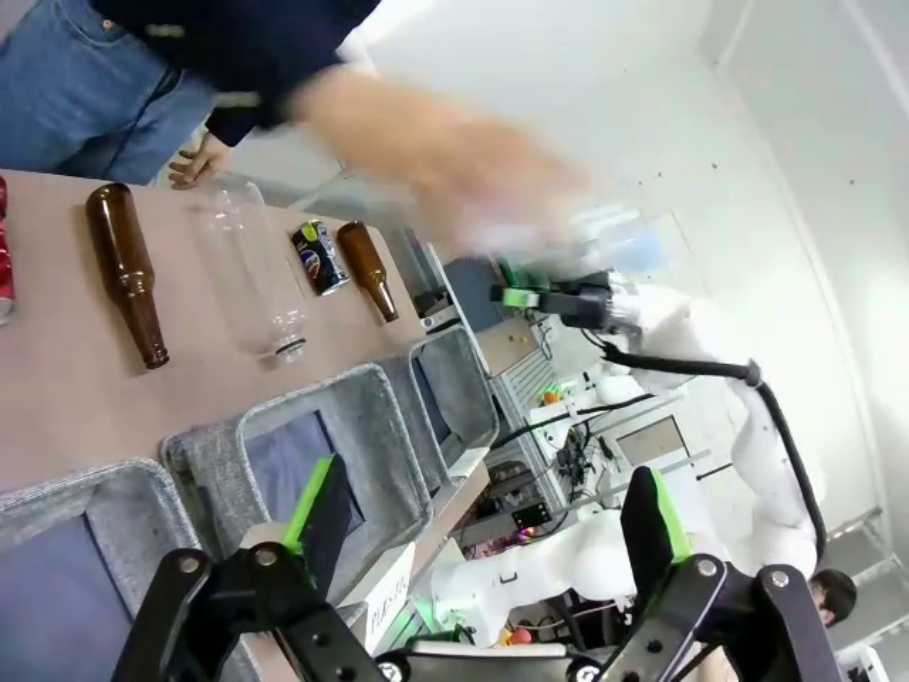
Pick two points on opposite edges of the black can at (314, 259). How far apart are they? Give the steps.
Physical span ~ 5.8 cm
Edges: (302, 265), (336, 249)
Apparent span = sqrt((336 - 302)**2 + (265 - 249)**2) = 38 px
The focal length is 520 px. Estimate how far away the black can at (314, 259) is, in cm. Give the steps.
Depth = focal length * physical span / apparent span = 520 * 5.8 / 38 = 79.4 cm
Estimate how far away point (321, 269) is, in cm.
77.1
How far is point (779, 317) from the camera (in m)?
2.478
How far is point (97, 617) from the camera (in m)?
0.298
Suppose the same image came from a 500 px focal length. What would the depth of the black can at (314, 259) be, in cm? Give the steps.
Depth = focal length * physical span / apparent span = 500 * 5.8 / 38 = 76.3 cm
